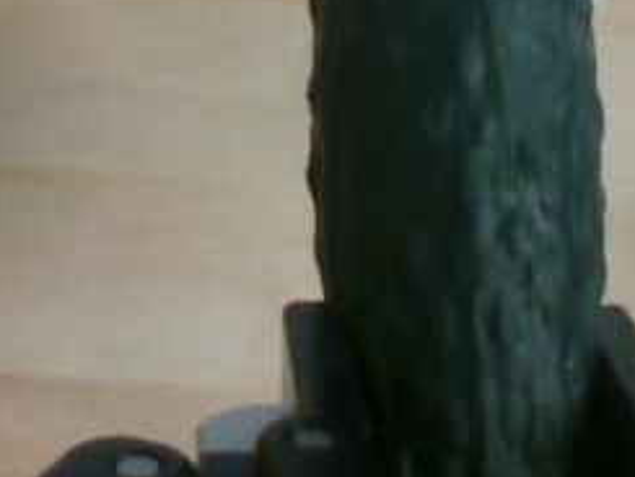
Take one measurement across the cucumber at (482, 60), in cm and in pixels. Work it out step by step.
Real size ≈ 2.8 cm
Edges: (313, 67), (595, 56)
Size in pixels = √((595 − 313)² + (67 − 56)²) = 282 px
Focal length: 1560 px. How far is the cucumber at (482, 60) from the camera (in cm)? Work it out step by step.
Depth = focal length × real size / size in pixels = 1560 × 2.8 / 282 = 15.5 cm
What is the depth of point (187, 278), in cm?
34.9
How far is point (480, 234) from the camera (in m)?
0.148
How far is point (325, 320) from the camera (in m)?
0.158
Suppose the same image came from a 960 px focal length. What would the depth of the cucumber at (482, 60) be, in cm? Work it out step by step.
Depth = focal length × real size / size in pixels = 960 × 2.8 / 282 = 9.5 cm
